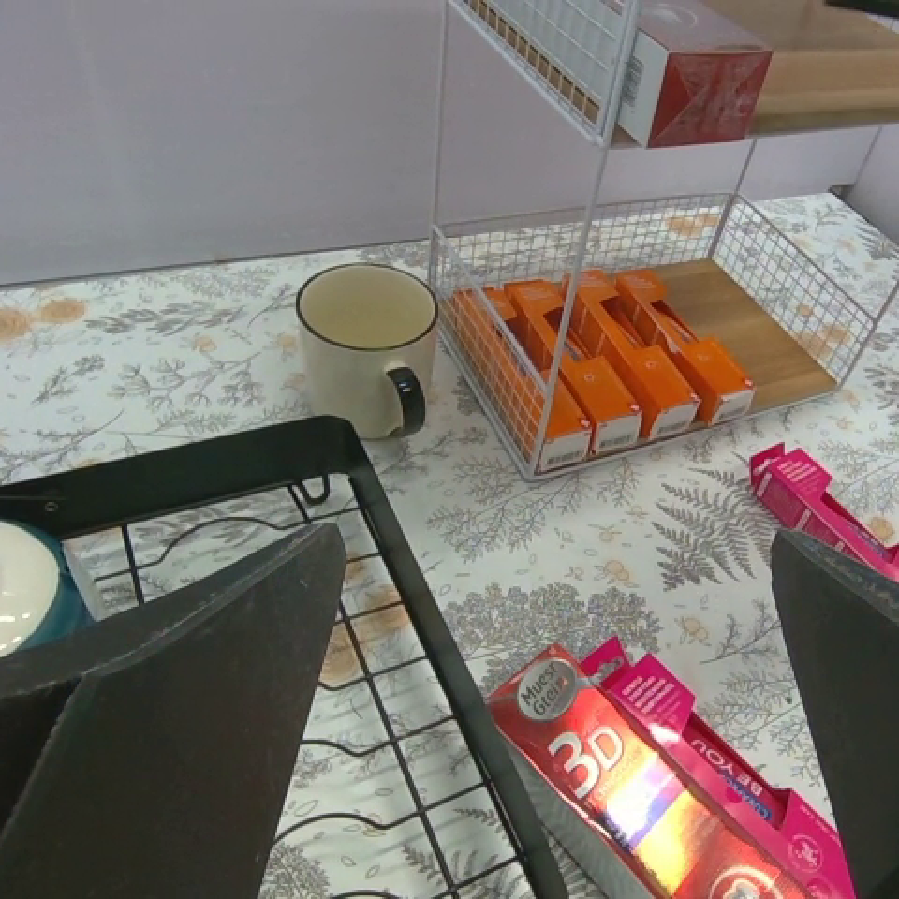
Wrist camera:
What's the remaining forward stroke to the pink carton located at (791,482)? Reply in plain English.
In the pointing direction, the distance still to close between the jaws and the pink carton located at (791,482) is 0.229 m.
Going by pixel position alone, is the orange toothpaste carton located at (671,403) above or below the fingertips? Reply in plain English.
In the picture, the orange toothpaste carton located at (671,403) is above the fingertips.
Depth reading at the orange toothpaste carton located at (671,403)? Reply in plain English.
Measured from the camera, the orange toothpaste carton located at (671,403) is 0.515 m away.
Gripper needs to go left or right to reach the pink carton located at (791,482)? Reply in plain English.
To reach the pink carton located at (791,482), the hand has to go right.
